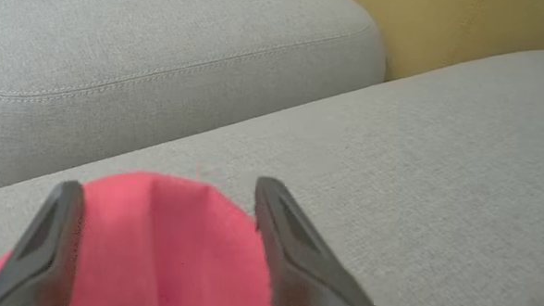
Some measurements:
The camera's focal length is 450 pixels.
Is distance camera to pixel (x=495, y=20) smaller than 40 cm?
No.
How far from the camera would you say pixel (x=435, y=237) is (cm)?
About 27.8 cm.
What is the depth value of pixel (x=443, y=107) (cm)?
About 41.5 cm.
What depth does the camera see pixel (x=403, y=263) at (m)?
About 0.257 m.
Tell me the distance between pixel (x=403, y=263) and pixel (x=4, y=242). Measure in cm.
About 21.6 cm.
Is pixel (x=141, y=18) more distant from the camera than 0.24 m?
Yes.
